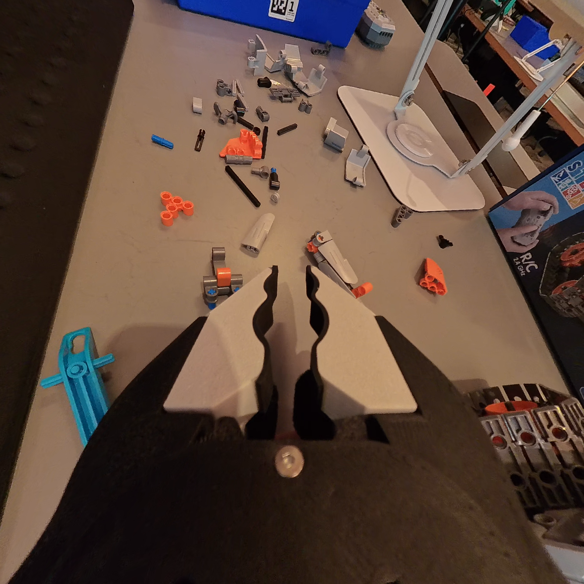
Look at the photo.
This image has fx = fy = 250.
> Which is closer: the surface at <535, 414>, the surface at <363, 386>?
surface at <363, 386>
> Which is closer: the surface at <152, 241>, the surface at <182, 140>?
surface at <152, 241>
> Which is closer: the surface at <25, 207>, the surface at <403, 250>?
surface at <25, 207>
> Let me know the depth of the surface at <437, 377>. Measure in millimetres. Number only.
72
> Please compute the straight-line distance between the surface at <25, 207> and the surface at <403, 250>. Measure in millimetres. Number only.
283
